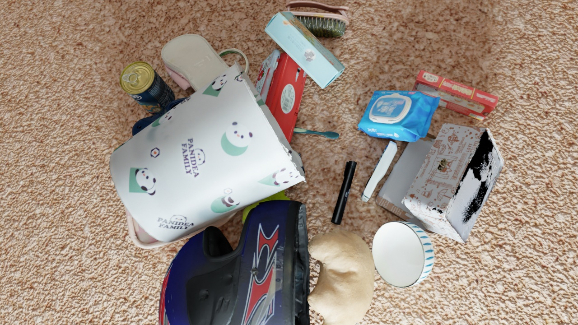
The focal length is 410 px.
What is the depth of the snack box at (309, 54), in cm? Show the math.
Edges: (272, 16), (335, 79)
Real size ≈ 18.3 cm
Size in pixels = √((335 - 272)² + (79 - 16)²) = 89 px
Distance from the camera = focal length · real size / size in pixels = 410 · 18.3 / 89 = 84.3 cm
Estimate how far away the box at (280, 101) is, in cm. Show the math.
Edges: (274, 49), (290, 142)
Real size ≈ 19.8 cm
Size in pixels = √((290 - 274)² + (142 - 49)²) = 94 px
Distance from the camera = focal length · real size / size in pixels = 410 · 19.8 / 94 = 86.4 cm
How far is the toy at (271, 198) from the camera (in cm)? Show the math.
Edges: (241, 222), (289, 198)
Real size ≈ 10.8 cm
Size in pixels = √((289 - 241)² + (222 - 198)²) = 54 px
Distance from the camera = focal length · real size / size in pixels = 410 · 10.8 / 54 = 82.0 cm
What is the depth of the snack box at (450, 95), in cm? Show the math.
Edges: (415, 82), (493, 109)
Real size ≈ 16.3 cm
Size in pixels = √((493 - 415)² + (109 - 82)²) = 83 px
Distance from the camera = focal length · real size / size in pixels = 410 · 16.3 / 83 = 80.5 cm
